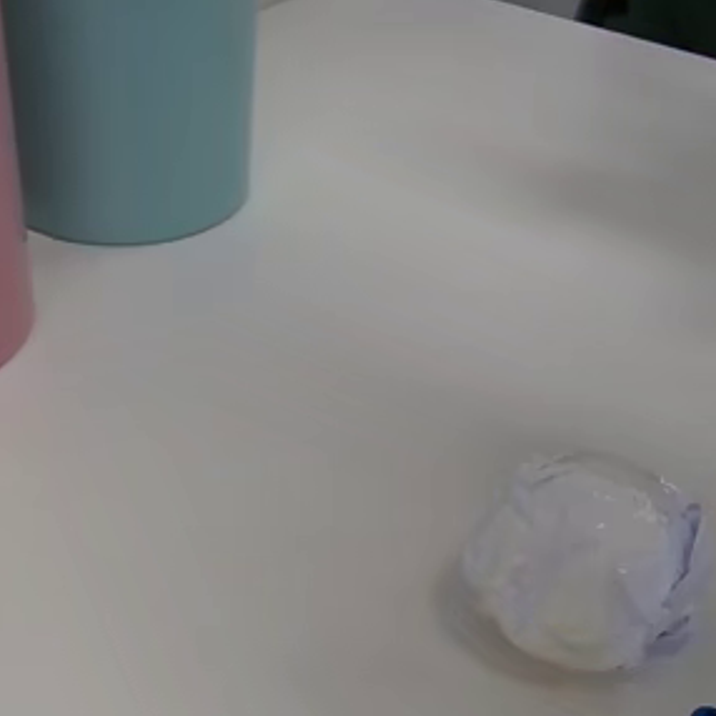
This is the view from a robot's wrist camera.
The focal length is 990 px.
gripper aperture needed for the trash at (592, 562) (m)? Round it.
0.07 m
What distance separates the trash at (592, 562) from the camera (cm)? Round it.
31 cm
